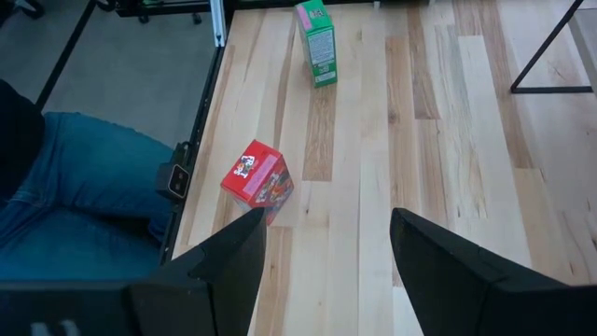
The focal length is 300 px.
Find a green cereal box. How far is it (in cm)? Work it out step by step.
Pixel: (313, 20)
Opposite edges: (303, 46), (334, 39)
Apparent size = √((334 - 303)² + (46 - 39)²) = 32 px
Actual size ≈ 4.9 cm
Depth = focal length × actual size / apparent size = 300 × 4.9 / 32 = 45.9 cm
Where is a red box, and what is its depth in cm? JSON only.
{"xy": [257, 181], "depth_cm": 35.4}
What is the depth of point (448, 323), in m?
0.072
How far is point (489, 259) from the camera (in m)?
0.068
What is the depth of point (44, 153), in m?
0.583
